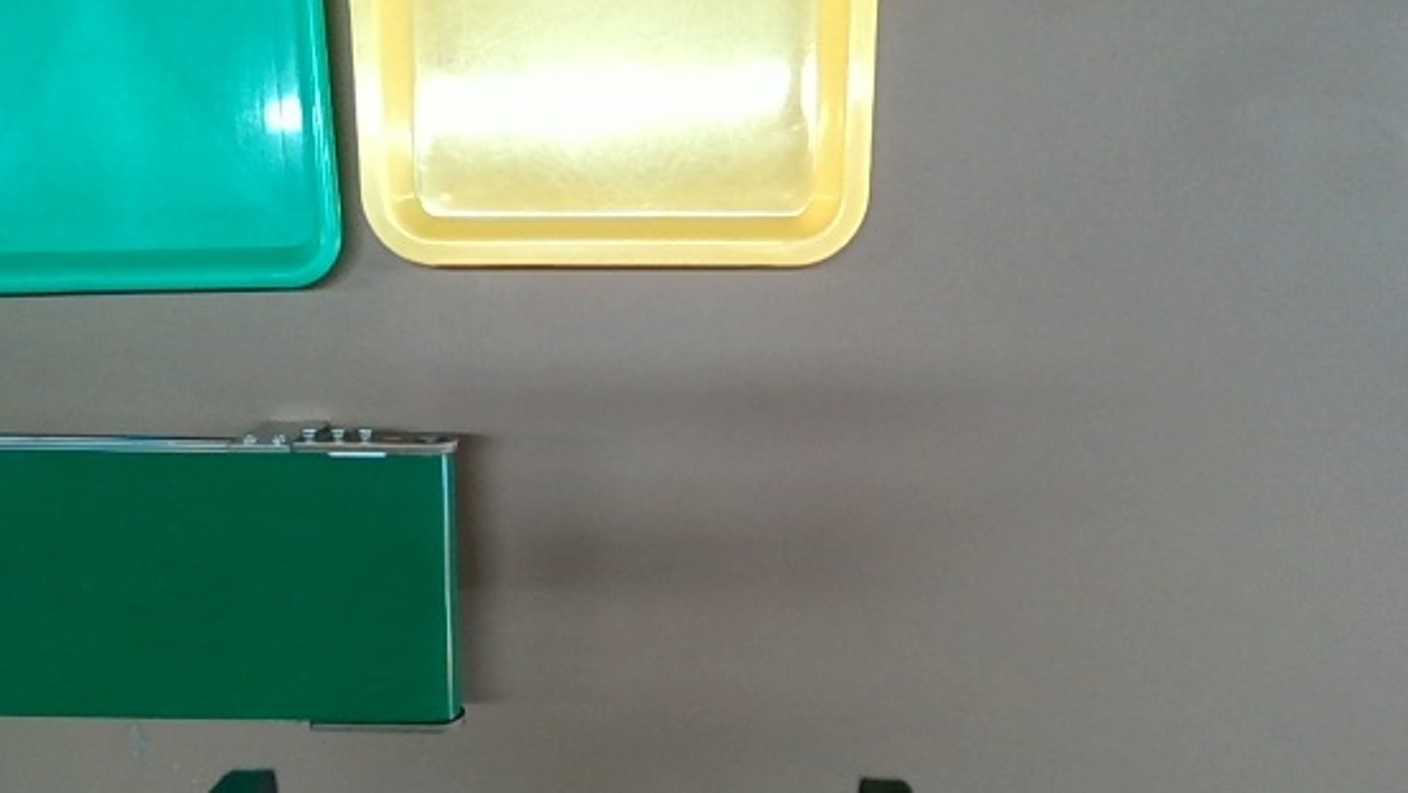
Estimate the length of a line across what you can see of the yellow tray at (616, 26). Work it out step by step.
Physical size ≈ 26.3 cm
Edges: (354, 47), (873, 47)
Size in pixels = 873 − 354 = 519 px
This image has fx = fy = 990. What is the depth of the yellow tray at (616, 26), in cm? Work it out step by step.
Distance from the camera = focal length × physical size ÷ size in pixels = 990 × 26.3 ÷ 519 = 50.2 cm
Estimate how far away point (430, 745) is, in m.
0.61
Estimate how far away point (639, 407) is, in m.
0.56
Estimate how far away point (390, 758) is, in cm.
61.0
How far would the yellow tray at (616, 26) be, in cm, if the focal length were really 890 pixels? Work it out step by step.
Distance from the camera = focal length × physical size ÷ size in pixels = 890 × 26.3 ÷ 519 = 45.1 cm
